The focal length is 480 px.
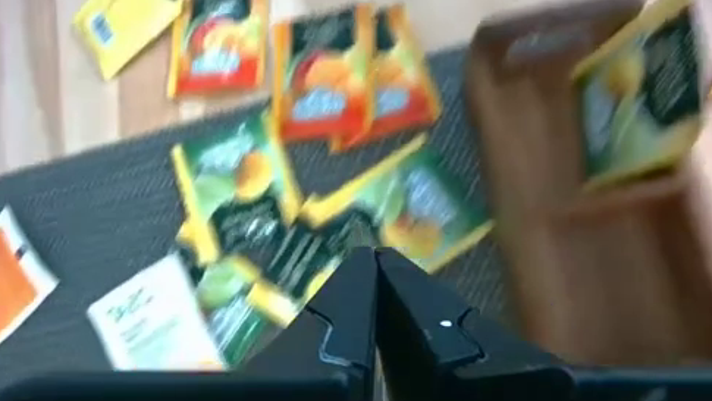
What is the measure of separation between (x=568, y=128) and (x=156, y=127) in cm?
24.3

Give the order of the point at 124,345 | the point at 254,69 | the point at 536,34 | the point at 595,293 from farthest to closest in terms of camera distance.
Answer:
the point at 254,69 > the point at 124,345 > the point at 595,293 > the point at 536,34

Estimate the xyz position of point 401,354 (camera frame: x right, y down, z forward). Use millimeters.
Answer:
(8, 27, 84)

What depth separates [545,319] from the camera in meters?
0.233

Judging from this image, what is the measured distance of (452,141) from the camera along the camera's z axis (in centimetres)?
26.6

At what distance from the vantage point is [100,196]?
0.975 feet

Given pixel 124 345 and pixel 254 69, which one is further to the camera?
pixel 254 69

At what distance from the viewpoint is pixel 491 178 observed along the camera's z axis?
0.835ft

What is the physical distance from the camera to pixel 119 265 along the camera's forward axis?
28.4 centimetres

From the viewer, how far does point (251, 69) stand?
11.60 inches

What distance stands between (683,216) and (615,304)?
0.053 metres

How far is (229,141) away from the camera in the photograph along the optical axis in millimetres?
286

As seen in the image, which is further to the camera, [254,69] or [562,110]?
[254,69]

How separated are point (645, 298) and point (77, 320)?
308mm

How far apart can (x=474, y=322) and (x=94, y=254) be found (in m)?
0.281

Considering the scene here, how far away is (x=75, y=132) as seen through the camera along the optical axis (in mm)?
312

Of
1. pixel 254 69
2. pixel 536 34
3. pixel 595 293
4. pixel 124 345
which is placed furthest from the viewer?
pixel 254 69

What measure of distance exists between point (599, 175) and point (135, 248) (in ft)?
0.842

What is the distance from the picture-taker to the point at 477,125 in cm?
25.6

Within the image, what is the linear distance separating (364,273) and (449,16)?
233 mm

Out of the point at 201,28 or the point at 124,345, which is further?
the point at 201,28

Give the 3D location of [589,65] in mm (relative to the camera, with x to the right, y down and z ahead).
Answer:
(112, -65, 234)

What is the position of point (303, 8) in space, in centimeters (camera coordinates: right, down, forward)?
(-3.4, -12.2, 30.1)
